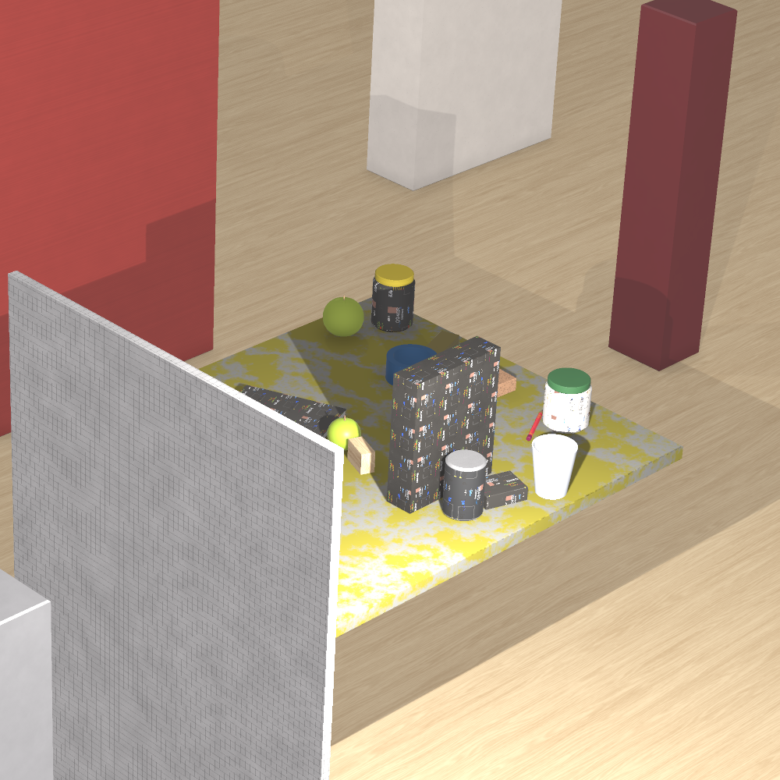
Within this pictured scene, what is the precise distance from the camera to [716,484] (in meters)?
6.694

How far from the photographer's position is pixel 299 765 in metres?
4.862

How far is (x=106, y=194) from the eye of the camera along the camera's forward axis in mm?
6679

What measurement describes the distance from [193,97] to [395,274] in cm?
134.3

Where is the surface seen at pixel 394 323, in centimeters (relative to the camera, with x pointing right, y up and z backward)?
(0.9, 13.4, -562.9)

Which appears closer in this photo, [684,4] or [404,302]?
[404,302]

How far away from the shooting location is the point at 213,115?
6.842 metres

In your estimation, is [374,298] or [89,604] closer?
[89,604]

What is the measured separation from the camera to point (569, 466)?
506.7 centimetres

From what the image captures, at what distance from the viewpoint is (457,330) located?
7.330m

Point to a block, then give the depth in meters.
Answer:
(361, 455), 5.126 meters

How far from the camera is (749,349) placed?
23.986 ft

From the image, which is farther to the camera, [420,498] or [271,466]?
[420,498]

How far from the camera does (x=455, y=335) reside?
5580 millimetres

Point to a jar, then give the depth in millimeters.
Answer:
(567, 400), 5275 millimeters

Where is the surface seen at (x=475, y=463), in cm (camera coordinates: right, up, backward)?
(15.2, -13.1, -498.2)

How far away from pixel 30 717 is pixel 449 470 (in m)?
0.870

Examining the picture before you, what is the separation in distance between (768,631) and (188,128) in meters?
1.877

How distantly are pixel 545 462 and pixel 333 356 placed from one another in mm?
656
